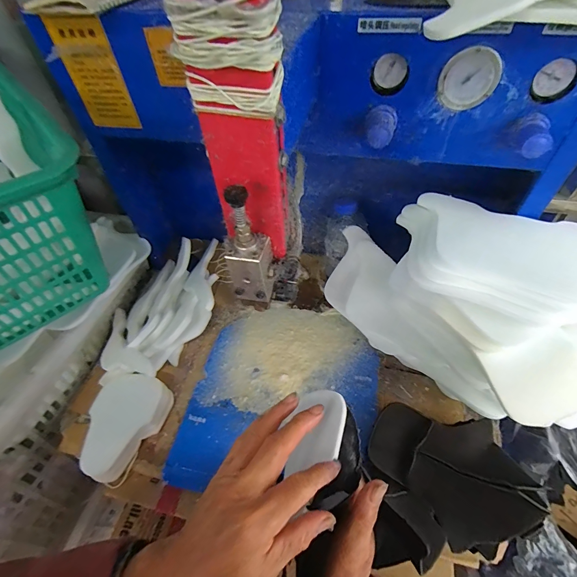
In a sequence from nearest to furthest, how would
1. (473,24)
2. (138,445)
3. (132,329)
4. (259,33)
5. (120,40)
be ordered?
(259,33), (473,24), (120,40), (138,445), (132,329)

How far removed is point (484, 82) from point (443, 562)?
21.84 inches

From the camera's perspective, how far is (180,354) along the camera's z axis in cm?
58.3

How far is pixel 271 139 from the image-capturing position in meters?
0.237

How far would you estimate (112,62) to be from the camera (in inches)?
15.99

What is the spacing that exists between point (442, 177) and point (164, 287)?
0.549m

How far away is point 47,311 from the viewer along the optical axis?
1.516 feet

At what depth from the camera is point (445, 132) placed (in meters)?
0.382

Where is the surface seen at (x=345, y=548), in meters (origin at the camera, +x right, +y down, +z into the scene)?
(0.050, 0.227, 0.281)

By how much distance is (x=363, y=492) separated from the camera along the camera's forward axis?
0.283m

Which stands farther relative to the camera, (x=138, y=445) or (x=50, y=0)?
(x=138, y=445)

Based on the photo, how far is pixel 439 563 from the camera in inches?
15.65

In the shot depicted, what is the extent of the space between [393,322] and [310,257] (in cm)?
25.3

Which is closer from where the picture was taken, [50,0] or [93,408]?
[50,0]

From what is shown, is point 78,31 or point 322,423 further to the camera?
point 78,31

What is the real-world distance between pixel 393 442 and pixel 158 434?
352mm

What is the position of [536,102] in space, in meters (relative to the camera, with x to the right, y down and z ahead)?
(0.266, -0.199, 0.346)

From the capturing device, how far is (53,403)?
564 mm

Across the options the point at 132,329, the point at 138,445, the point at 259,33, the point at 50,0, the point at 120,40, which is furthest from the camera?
the point at 132,329

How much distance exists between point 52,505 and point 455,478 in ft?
2.302

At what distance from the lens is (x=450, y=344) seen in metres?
0.441

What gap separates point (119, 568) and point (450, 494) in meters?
0.368

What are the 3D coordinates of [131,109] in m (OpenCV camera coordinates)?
(-0.218, -0.248, 0.449)
